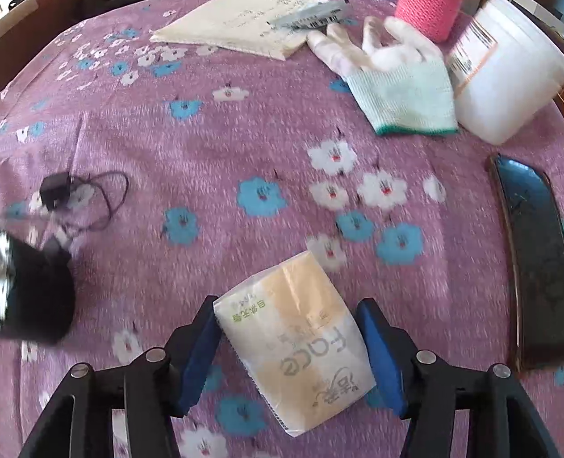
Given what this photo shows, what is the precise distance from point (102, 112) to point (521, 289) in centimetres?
34.2

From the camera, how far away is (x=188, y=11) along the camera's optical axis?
0.281 m

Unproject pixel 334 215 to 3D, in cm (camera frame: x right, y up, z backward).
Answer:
(2.8, 0.7, -14.4)

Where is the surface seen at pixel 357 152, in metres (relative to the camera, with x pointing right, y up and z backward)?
(0.046, 0.046, -0.157)

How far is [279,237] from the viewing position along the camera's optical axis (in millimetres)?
139

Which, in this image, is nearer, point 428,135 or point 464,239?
point 464,239

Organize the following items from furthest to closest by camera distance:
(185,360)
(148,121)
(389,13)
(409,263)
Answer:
(389,13) → (148,121) → (409,263) → (185,360)

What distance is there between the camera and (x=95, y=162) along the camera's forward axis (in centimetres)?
16.3

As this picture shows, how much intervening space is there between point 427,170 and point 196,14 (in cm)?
33.8

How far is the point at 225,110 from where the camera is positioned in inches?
7.05

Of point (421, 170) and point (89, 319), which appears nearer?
point (89, 319)

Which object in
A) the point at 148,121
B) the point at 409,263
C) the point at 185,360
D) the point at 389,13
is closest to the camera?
the point at 185,360

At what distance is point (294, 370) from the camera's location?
0.318ft

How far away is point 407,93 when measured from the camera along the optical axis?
0.155 meters

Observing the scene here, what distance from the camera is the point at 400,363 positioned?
0.072m

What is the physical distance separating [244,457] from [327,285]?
0.301 ft

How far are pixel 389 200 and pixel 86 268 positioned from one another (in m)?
0.180

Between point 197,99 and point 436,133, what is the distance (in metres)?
0.175

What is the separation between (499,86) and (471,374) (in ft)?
0.589

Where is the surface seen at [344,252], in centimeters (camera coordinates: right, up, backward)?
(3.1, -1.2, -13.5)

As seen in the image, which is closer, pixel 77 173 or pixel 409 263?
pixel 409 263

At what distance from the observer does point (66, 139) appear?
0.579 feet

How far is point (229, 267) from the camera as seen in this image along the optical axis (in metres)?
0.133
